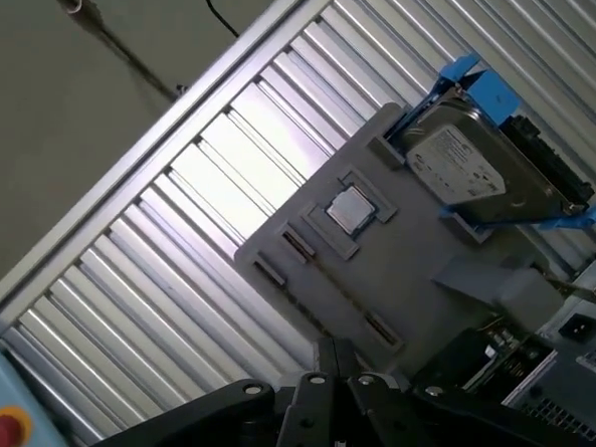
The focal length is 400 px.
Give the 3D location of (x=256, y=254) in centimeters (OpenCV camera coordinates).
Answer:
(-3.5, 2.6, 33.9)

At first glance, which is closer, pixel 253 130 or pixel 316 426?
pixel 316 426

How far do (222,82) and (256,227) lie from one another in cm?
13.8

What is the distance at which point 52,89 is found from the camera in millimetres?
1032

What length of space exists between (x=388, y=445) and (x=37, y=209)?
1.180m

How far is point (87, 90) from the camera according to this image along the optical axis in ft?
3.396

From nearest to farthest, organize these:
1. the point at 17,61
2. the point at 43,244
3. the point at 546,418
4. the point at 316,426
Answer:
1. the point at 316,426
2. the point at 546,418
3. the point at 43,244
4. the point at 17,61

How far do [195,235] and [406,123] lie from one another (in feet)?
0.682

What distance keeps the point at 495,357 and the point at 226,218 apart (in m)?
0.248

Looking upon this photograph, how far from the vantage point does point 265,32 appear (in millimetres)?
365

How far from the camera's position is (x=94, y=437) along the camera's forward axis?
14.38 inches

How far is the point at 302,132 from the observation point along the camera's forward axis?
1.203 feet

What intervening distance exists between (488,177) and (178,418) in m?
0.233

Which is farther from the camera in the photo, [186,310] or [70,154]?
[70,154]

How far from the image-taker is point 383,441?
8.0 centimetres

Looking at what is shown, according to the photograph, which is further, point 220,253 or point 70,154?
point 70,154

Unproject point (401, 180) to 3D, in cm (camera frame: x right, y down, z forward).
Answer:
(9.4, -3.9, 35.7)

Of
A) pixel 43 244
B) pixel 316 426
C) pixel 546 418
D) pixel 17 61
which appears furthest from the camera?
pixel 17 61

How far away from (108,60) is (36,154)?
0.998 ft

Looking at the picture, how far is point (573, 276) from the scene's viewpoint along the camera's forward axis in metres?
0.363

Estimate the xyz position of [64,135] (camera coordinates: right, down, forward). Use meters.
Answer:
(-0.604, -0.229, 1.035)

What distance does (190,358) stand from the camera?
0.366 meters

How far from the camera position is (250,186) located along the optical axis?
0.368 metres
